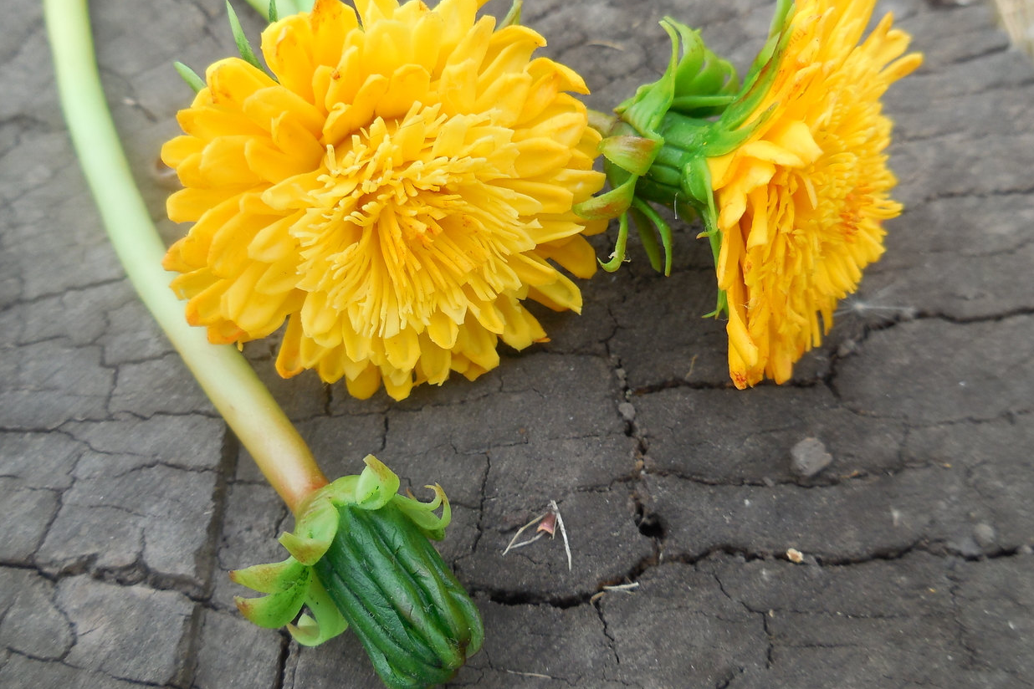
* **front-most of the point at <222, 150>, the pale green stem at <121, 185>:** The point at <222, 150>
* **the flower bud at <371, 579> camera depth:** 0.086m
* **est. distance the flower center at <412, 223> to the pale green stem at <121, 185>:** 0.047m
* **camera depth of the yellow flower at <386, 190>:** 0.091m
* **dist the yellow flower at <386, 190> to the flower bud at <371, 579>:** 0.036m
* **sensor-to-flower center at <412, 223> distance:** 0.091m
